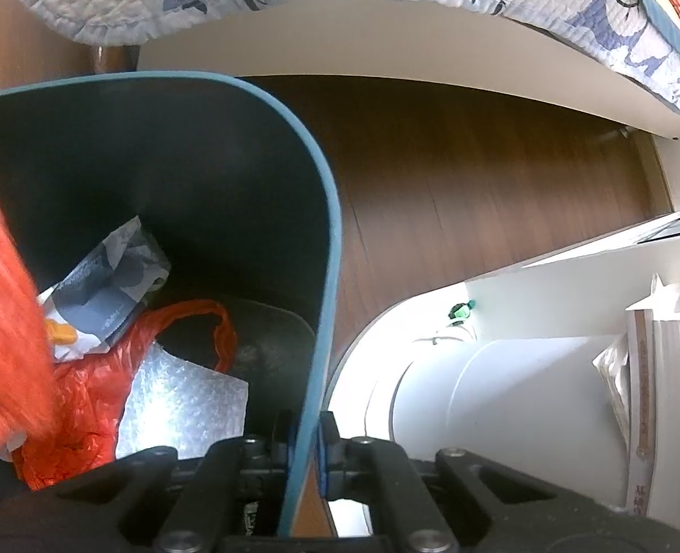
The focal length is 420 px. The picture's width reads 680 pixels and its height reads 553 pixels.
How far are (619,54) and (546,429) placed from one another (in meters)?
0.335

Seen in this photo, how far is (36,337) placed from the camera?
0.301 ft

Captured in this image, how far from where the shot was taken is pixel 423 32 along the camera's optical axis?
0.271 meters

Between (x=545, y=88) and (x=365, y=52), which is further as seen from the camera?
(x=545, y=88)

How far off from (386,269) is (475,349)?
0.164 metres

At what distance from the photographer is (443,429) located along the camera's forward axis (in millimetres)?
343

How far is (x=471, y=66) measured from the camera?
344 millimetres

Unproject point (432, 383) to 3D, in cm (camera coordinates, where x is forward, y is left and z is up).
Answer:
(38.0, -8.8, -9.8)

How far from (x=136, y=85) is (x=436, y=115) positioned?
560 mm

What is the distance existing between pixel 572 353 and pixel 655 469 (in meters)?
0.117

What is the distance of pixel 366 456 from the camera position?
90 mm

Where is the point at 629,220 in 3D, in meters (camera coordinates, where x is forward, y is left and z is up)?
(0.847, -0.707, 0.158)

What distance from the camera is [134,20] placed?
166mm

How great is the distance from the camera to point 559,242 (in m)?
0.682

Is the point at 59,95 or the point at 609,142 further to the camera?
the point at 609,142

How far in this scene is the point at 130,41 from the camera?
0.574 feet

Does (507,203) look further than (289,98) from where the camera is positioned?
Yes
